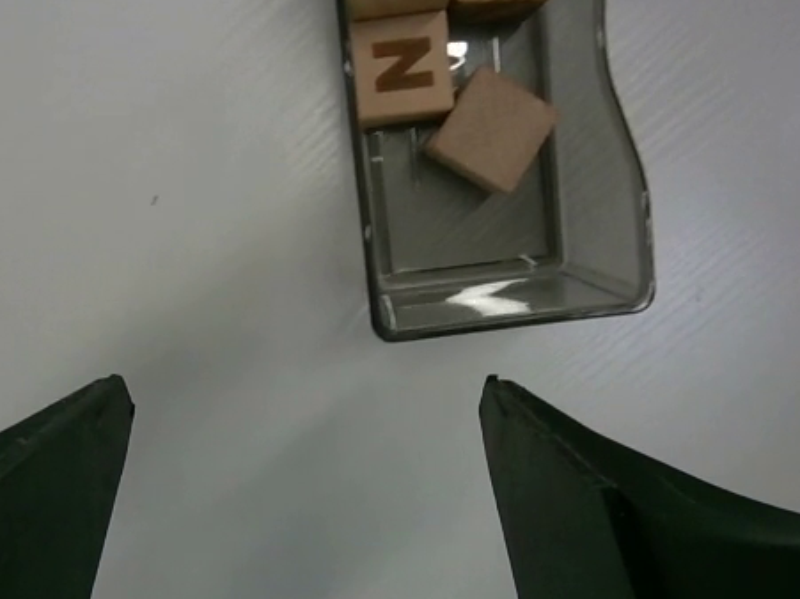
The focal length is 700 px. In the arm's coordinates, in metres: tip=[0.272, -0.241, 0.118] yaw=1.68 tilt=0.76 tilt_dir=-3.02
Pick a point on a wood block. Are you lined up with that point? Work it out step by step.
Wood block: pixel (494, 135)
Going straight down, the gripper lands at: (320, 323)
Error right in the image: about 0.056 m
Error up in the image: about 0.063 m
Image right, in the arm's axes = (cos(yaw), sin(yaw)) = (cos(1.68), sin(1.68)) = (-0.109, 0.994)
Image up, in the arm's axes = (-sin(yaw), cos(yaw)) = (-0.994, -0.109)
Move = error right * image right + error up * image up = 0.056 * (-0.109, 0.994) + 0.063 * (-0.994, -0.109) = (-0.069, 0.049) m
Target = tip + move = (0.272, -0.241) + (-0.069, 0.049) = (0.203, -0.192) m
Length of the move = sqrt((-0.069)^2 + 0.049^2) = 0.085 m
Lined up (within 0.02 m)? 0.085 >= 0.02, so no
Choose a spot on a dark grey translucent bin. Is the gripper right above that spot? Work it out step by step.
Dark grey translucent bin: pixel (462, 259)
Going straight down, the gripper lands at: (320, 323)
Error right in the image: about 0.052 m
Error up in the image: about 0.022 m
Image right, in the arm's axes = (cos(yaw), sin(yaw)) = (cos(1.68), sin(1.68)) = (-0.109, 0.994)
Image up, in the arm's axes = (-sin(yaw), cos(yaw)) = (-0.994, -0.109)
Move = error right * image right + error up * image up = 0.052 * (-0.109, 0.994) + 0.022 * (-0.994, -0.109) = (-0.028, 0.049) m
Target = tip + move = (0.272, -0.241) + (-0.028, 0.049) = (0.244, -0.192) m
Length of the move = sqrt((-0.028)^2 + 0.049^2) = 0.056 m
Lined up (within 0.02 m)? 0.056 >= 0.02, so no
